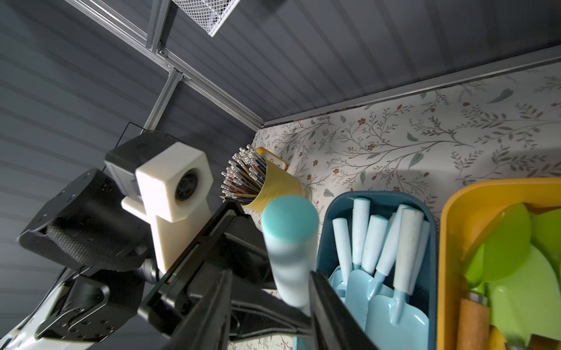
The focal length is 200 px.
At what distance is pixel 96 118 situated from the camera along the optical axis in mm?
578

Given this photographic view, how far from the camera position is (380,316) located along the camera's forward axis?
26.3cm

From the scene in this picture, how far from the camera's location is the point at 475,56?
345 millimetres

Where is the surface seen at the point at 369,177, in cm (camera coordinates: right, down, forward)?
(20.1, 1.2, 40.3)

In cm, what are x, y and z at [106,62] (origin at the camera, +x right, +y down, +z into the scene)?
(-48.8, -30.1, 58.1)

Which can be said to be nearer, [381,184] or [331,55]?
[381,184]

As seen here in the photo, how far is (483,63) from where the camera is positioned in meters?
0.35

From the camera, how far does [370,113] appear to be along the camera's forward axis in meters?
0.46

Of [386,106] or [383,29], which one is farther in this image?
[386,106]

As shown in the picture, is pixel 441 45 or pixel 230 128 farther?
pixel 230 128

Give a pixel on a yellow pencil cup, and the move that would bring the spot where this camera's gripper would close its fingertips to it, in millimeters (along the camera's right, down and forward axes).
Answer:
(275, 185), offset (7, -24, 322)

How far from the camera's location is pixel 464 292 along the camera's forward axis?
0.735 ft

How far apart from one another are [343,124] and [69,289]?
54.3 cm

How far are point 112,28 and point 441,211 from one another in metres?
0.88

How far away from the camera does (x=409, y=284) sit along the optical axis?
10.04 inches

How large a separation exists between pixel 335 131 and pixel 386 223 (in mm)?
282

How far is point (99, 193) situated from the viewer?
0.478 feet

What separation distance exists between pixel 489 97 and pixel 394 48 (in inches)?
6.85
